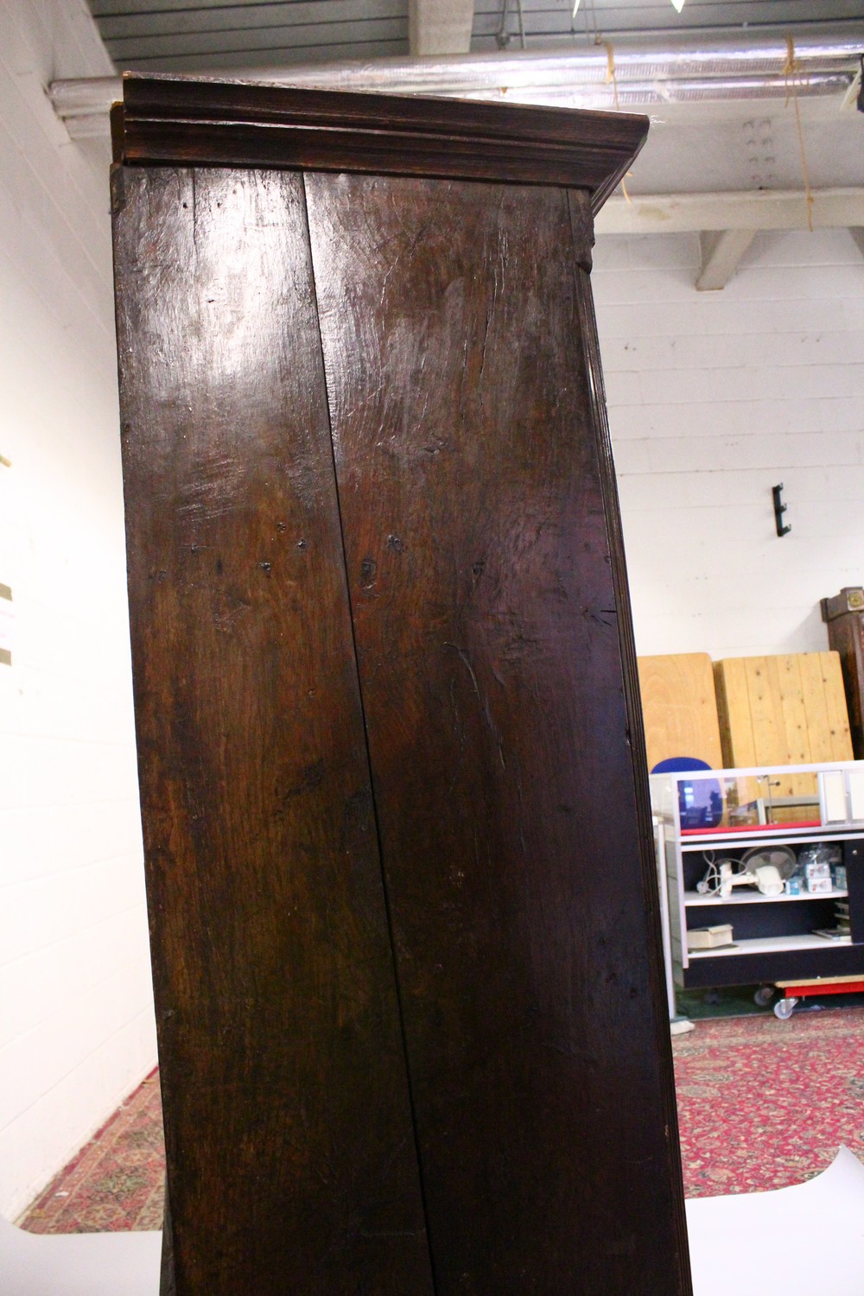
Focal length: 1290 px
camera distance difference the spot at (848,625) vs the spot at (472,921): 14.4 feet.
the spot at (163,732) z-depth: 6.6 feet.
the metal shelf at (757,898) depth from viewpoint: 16.3 feet.
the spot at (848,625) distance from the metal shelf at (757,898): 6.6 feet.
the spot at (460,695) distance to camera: 6.7 feet.
